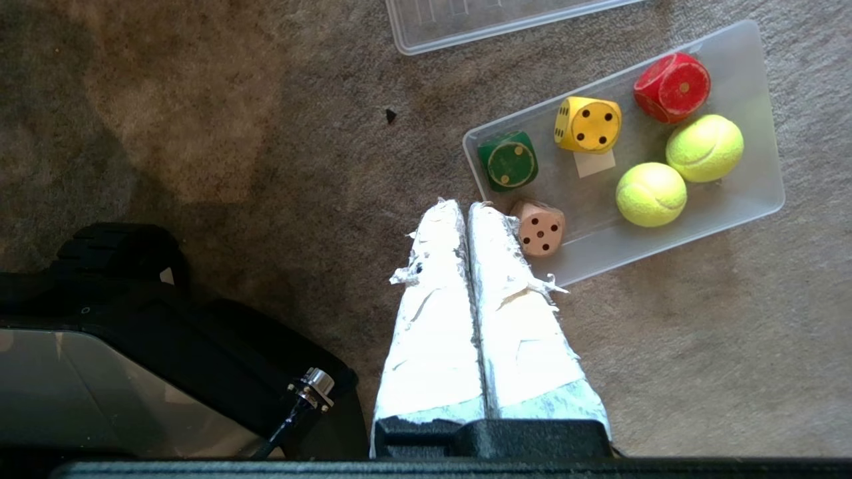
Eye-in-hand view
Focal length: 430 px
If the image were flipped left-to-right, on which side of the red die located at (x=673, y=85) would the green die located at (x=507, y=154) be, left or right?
right

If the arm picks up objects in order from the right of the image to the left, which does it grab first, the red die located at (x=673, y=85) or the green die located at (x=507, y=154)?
the red die

